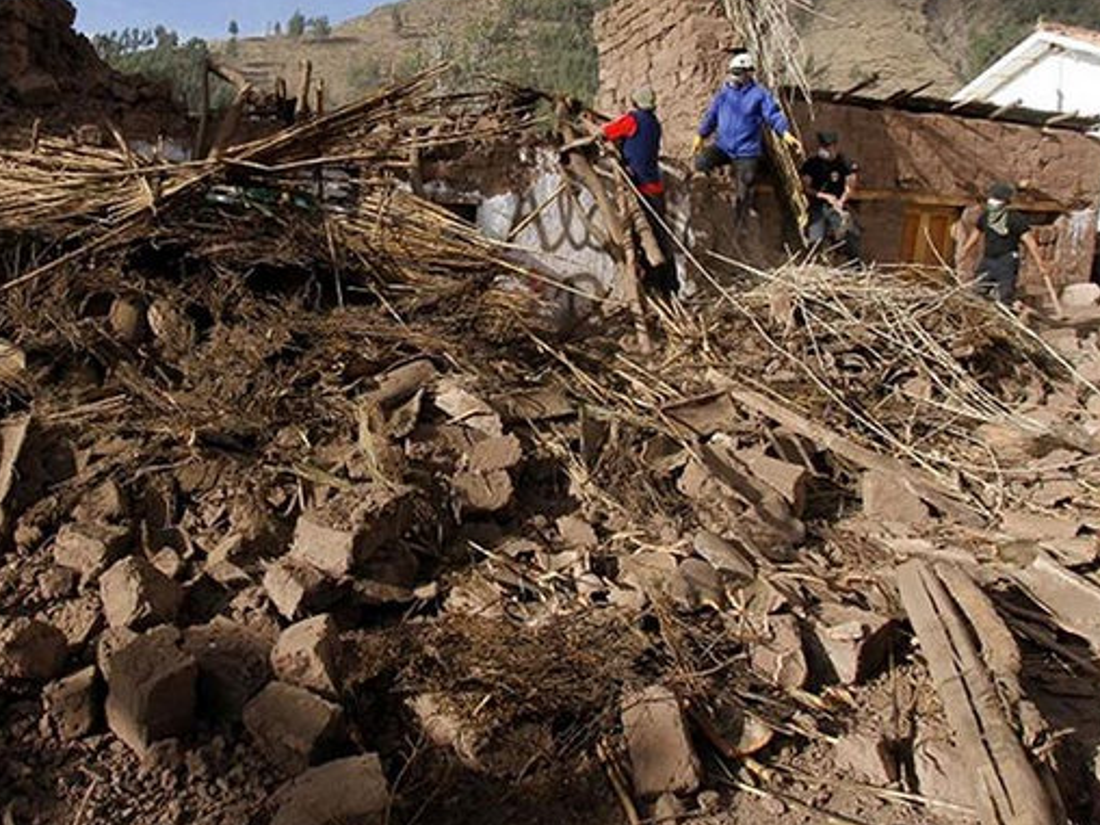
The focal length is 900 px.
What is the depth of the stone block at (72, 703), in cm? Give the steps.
Opposite edges: (72, 672), (72, 740)
True span: about 23.0 cm
Span in the image = 740 - 672 = 68 px
Distance = focal length * true span / span in the image = 900 * 23.0 / 68 = 304.4 cm
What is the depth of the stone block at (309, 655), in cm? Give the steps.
Opposite edges: (320, 614), (321, 695)
True span: about 28.1 cm
Span in the image = sqrt((321 - 320)^2 + (695 - 614)^2) = 81 px
Distance = focal length * true span / span in the image = 900 * 28.1 / 81 = 312.2 cm
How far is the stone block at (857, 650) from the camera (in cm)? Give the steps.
Opposite edges: (812, 632), (893, 632)
True span: about 31.1 cm
Span in the image = 893 - 812 = 81 px
Distance = focal length * true span / span in the image = 900 * 31.1 / 81 = 345.6 cm
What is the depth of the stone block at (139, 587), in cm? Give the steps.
Opposite edges: (97, 591), (183, 591)
True span: about 32.9 cm
Span in the image = 183 - 97 = 86 px
Distance = focal length * true span / span in the image = 900 * 32.9 / 86 = 344.3 cm
